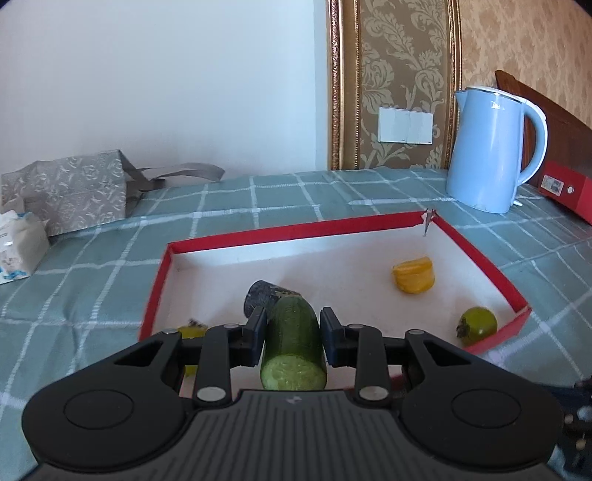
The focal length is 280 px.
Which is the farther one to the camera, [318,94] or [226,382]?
[318,94]

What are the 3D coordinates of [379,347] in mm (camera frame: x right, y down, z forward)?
(28, 33, 84)

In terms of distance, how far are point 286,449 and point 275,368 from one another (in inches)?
2.76

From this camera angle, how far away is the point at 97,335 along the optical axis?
201mm

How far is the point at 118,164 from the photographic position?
36.1 centimetres

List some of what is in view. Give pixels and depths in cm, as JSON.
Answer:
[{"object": "red tray", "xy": [481, 259], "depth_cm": 24.0}]

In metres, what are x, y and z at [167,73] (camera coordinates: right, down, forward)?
(-0.311, -0.428, 0.537)

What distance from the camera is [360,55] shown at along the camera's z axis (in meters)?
0.522

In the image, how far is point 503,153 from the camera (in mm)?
379

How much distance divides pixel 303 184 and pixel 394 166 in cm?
32.4

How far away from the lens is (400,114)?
0.614 m

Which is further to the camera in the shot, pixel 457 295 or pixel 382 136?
pixel 382 136

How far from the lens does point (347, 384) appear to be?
165mm

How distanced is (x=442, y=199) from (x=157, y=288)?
0.485 meters

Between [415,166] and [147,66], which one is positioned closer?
[147,66]

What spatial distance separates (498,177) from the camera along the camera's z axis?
0.397m

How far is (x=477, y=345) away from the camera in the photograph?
153mm

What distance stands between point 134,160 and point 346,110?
0.556 m
